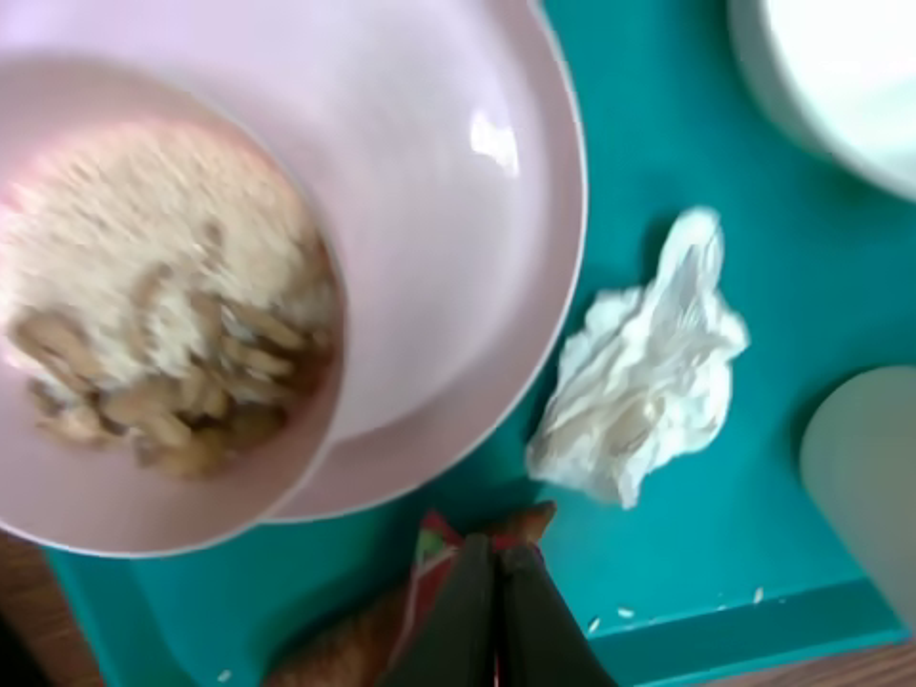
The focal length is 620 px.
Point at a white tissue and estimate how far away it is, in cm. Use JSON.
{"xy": [638, 407], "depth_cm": 18.2}
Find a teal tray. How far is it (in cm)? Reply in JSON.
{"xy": [871, 283], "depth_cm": 19.7}
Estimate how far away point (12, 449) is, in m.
0.17
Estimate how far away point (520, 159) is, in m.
0.17
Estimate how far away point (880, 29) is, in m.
0.17
